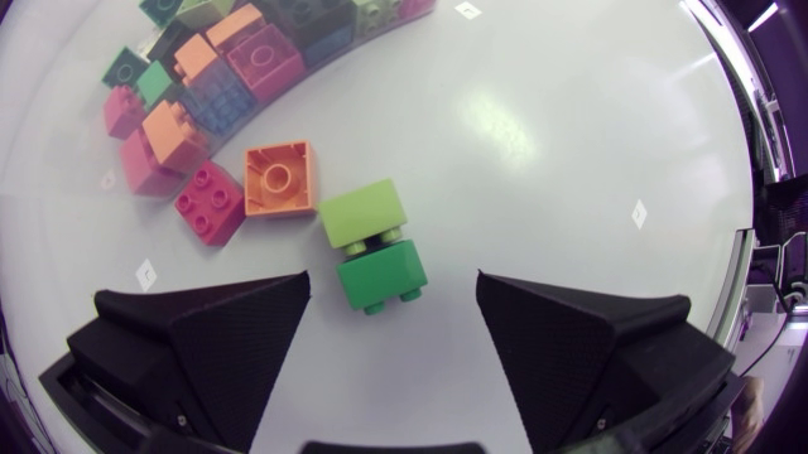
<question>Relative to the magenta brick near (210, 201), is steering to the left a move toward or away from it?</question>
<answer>toward</answer>
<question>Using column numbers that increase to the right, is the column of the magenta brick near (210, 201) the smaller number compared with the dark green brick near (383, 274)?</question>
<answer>yes</answer>
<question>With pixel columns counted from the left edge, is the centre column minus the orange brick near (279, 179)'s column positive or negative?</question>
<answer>positive</answer>
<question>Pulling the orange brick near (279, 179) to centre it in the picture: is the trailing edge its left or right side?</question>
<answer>left</answer>
